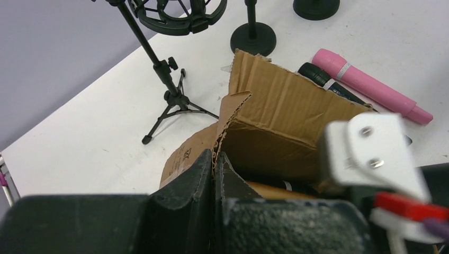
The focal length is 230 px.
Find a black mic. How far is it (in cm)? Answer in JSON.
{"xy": [170, 26], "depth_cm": 21.2}
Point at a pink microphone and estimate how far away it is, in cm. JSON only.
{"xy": [326, 60], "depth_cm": 46.0}
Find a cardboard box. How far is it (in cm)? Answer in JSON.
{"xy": [278, 109], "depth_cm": 22.1}
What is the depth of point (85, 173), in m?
0.48
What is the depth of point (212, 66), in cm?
54.5
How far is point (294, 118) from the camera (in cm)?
22.9
